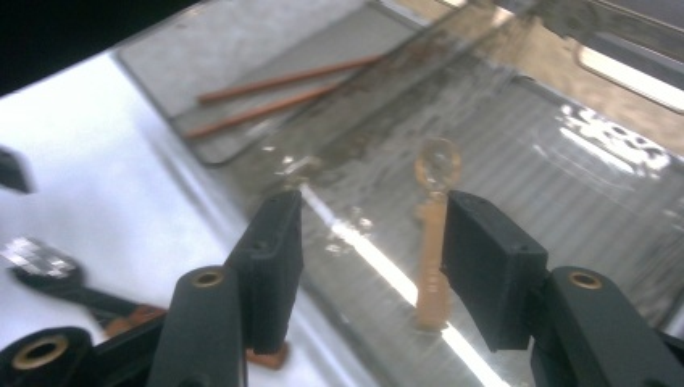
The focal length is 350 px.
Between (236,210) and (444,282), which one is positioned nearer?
(444,282)

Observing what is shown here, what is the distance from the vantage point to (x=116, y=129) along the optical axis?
1.043 ft

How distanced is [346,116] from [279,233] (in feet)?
0.51

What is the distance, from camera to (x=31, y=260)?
0.828ft

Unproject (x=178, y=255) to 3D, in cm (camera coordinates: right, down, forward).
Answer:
(-11.4, 4.3, 24.5)

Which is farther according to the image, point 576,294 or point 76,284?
point 76,284

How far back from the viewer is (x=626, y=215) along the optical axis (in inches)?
8.98

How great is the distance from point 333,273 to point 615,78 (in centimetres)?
24.4

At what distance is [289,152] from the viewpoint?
0.21 meters

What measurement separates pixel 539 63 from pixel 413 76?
4.83 inches

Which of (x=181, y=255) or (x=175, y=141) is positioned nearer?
(x=181, y=255)

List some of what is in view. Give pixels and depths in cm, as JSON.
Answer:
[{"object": "spoon", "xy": [434, 242], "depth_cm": 22.2}]

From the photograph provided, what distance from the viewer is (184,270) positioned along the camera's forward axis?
23.8 centimetres

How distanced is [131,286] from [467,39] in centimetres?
29.3

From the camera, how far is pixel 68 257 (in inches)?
9.88

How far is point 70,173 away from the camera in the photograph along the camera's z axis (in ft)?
0.97

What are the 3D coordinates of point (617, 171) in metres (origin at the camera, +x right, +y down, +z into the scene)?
(0.194, -0.015, 0.245)

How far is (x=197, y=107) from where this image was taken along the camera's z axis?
31.9 cm
